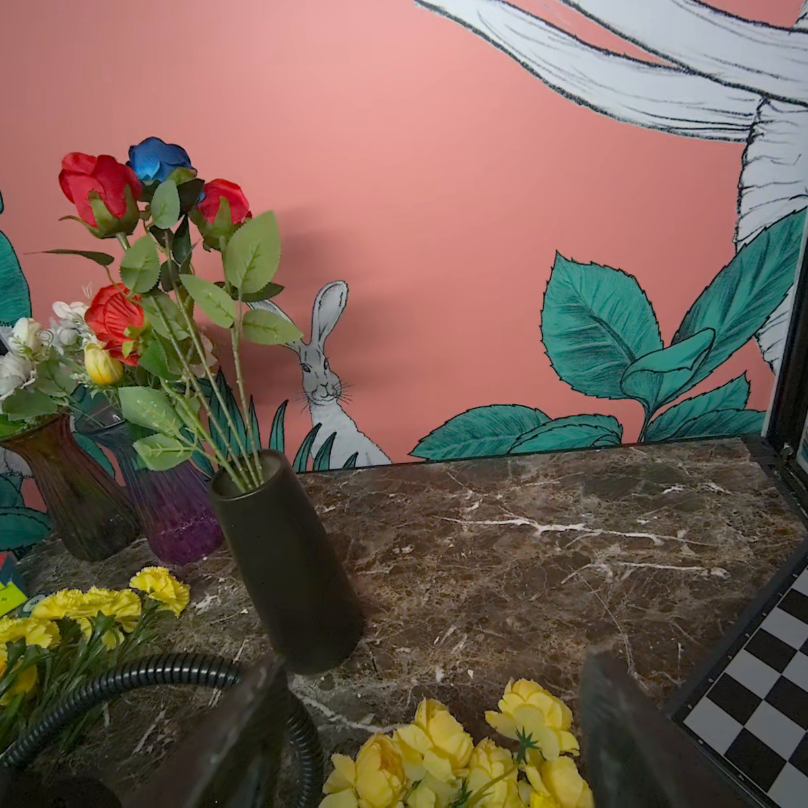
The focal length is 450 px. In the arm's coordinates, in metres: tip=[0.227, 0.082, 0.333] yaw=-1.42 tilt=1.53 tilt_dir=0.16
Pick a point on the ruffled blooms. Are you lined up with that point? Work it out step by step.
Ruffled blooms: at (461, 755)
Going straight down, the gripper lands: below the image
Gap right in the image ~ -0.031 m
Gap up in the image ~ 0.121 m
Image right, in the arm's axes = (cos(yaw), sin(yaw)) = (cos(-1.42), sin(-1.42)) = (0.150, -0.989)
Image up, in the arm's axes = (-sin(yaw), cos(yaw)) = (0.989, 0.150)
Move = gap right * image right + gap up * image up = -0.031 * (0.150, -0.989) + 0.121 * (0.989, 0.150) = (0.115, 0.049) m
New position = tip + move = (0.227, 0.082) + (0.115, 0.049) = (0.342, 0.131) m
Distance to move = sqrt(0.115**2 + 0.049**2) = 0.125 m
Lined up (within 0.02 m)? 0.125 >= 0.02, so no
